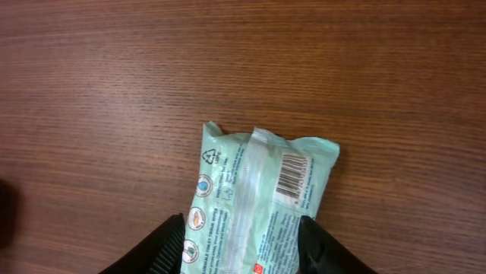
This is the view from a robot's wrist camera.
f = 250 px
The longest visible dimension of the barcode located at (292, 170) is 0.9 inches.
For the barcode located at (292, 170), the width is 0.5 inches.
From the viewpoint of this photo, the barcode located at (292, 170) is 5.2 inches away.
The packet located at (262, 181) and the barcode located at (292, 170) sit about 0.7 inches from each other.
